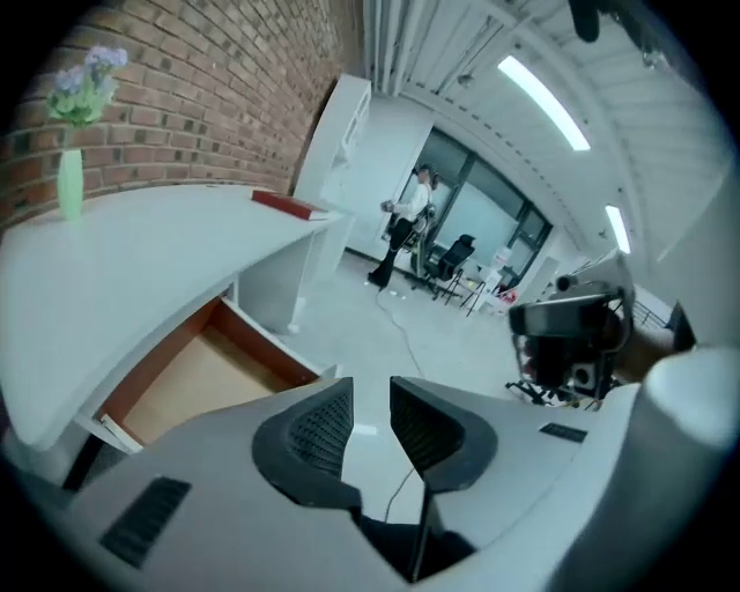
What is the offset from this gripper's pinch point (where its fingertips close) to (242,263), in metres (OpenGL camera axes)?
(-0.193, 0.098, -0.107)

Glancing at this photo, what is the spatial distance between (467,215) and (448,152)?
1.295 metres

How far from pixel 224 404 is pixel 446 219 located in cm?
378.1

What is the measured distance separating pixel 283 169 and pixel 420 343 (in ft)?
6.564

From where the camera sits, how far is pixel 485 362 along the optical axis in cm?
170.8

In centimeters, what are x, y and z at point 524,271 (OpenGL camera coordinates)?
(395.2, 58.4, -360.2)

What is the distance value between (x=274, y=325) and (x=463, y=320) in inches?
98.48

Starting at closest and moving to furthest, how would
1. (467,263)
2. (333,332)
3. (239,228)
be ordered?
(239,228) < (333,332) < (467,263)

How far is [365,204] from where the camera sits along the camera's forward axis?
108.61 inches

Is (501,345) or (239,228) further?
(501,345)

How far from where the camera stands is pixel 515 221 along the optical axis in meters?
3.079

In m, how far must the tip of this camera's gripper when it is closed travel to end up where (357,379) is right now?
1.056

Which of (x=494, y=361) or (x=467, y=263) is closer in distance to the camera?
(x=494, y=361)

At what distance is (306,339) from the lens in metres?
1.155

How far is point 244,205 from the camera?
0.458 m

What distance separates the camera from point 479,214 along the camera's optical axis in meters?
3.054

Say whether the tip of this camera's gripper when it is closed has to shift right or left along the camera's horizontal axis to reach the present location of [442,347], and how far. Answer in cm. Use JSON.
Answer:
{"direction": "right", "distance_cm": 73.4}

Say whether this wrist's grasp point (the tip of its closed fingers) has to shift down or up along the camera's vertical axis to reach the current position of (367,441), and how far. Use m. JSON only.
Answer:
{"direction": "down", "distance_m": 0.696}

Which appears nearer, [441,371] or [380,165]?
[441,371]

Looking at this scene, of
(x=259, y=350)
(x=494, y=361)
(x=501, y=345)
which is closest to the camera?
(x=259, y=350)

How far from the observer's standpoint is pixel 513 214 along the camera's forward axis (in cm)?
301.5

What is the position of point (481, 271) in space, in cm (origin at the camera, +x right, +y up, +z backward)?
(223.0, 45.6, -314.0)

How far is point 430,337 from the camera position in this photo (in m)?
1.775

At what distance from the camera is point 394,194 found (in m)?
2.684

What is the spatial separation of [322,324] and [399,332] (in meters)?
0.742

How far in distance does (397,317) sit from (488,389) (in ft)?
3.855

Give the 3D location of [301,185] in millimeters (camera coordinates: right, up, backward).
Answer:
(-655, 1027, -1430)
